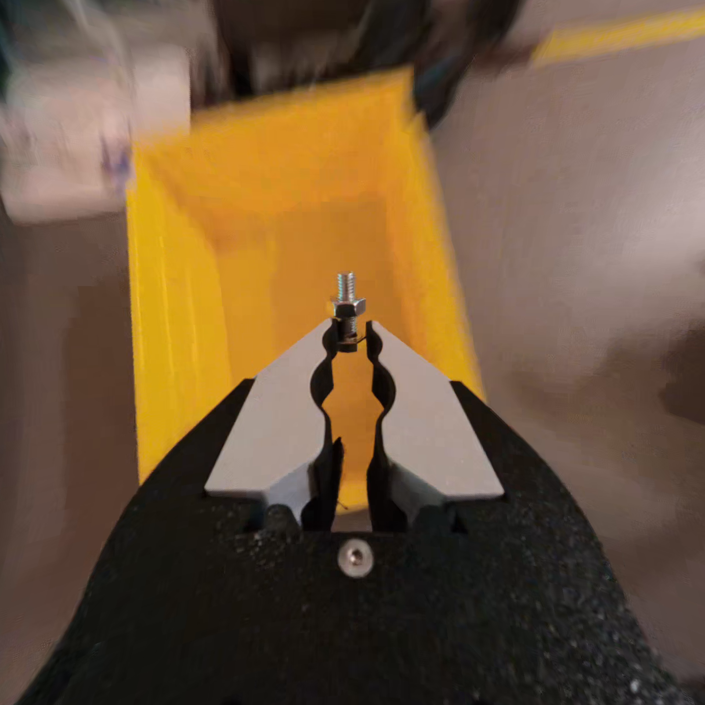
camera range to the spot at pixel (x=177, y=456): 7 cm.
the yellow bin at (x=267, y=228) distance from viewpoint: 32 cm.
the spot at pixel (x=284, y=498) vs the small silver bolt at (x=346, y=286) nearer: The spot at pixel (x=284, y=498).
